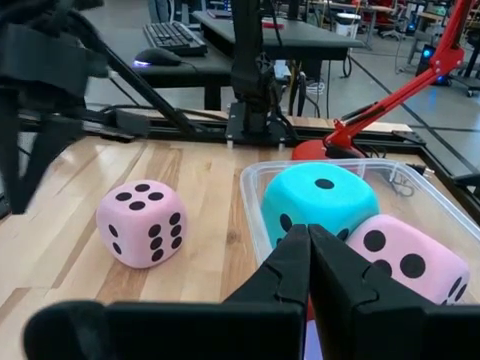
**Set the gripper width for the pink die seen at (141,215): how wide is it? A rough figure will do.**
around 101 millimeters

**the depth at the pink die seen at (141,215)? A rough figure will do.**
around 354 millimeters

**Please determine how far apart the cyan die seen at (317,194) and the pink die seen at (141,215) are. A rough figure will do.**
around 202 millimeters

